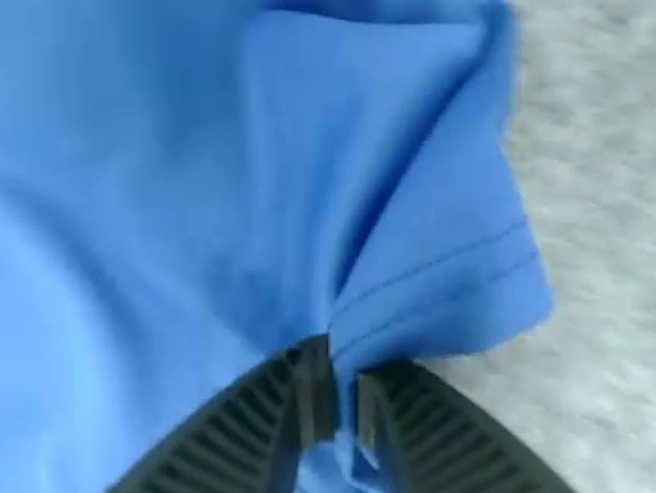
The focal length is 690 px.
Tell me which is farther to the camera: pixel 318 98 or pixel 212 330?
pixel 212 330

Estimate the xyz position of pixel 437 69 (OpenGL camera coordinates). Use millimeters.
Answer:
(23, 37, -144)

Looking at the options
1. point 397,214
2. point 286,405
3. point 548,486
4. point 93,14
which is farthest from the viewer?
point 93,14

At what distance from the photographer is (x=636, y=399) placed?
175 millimetres

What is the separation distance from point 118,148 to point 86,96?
0.014 metres

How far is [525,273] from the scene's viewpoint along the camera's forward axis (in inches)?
5.26

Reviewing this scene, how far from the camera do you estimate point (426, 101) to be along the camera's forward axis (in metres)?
0.145

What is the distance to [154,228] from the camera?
0.174 metres

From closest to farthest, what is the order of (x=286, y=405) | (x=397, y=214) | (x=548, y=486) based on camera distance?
(x=548, y=486) < (x=286, y=405) < (x=397, y=214)

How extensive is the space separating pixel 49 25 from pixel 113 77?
18 mm

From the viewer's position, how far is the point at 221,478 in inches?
3.73

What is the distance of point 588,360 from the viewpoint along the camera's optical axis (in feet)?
0.576

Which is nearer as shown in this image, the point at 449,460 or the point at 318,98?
the point at 449,460

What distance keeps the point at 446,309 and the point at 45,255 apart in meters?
0.103

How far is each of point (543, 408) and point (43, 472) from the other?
14.5cm

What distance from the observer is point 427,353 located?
0.139 m

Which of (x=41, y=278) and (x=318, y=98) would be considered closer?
(x=318, y=98)

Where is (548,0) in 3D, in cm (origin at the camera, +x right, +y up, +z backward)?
(5.2, 5.8, -15.9)

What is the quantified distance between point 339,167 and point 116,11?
62 millimetres

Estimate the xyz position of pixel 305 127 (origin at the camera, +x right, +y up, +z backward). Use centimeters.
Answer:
(-0.5, 2.7, -15.9)

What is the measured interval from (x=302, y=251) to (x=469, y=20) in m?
0.065

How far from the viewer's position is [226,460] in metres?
0.098

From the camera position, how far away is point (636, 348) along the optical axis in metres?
0.173
